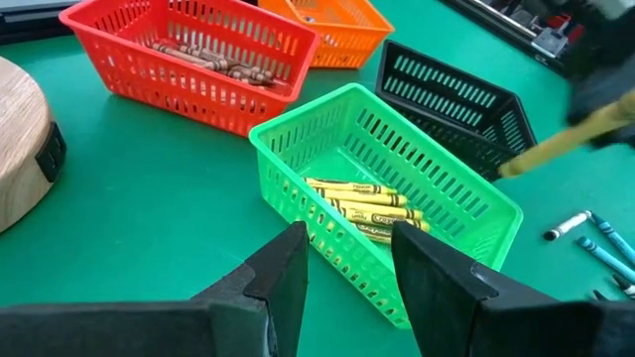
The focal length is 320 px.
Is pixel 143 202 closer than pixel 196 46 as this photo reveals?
Yes

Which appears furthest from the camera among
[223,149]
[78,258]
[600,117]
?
[223,149]

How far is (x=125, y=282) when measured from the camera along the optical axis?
171 mm

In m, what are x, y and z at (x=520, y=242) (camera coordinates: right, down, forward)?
(0.182, 0.056, 0.289)

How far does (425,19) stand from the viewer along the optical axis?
597 millimetres

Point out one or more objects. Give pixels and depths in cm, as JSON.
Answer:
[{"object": "black tray", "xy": [451, 99], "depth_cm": 36.1}]

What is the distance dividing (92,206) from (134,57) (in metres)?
0.100

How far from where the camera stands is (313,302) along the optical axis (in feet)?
0.641

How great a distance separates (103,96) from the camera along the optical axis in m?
0.243

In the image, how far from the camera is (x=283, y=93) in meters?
0.292

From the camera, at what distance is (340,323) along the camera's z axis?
193mm

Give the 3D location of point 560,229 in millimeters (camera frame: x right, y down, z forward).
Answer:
(228, 47, 301)

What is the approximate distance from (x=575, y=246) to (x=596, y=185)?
0.479ft

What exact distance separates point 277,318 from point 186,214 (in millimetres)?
161

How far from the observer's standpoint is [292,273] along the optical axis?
78 mm

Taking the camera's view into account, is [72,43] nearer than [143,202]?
No

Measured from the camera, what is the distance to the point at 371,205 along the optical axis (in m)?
0.233

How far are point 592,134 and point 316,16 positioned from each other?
36.4 cm
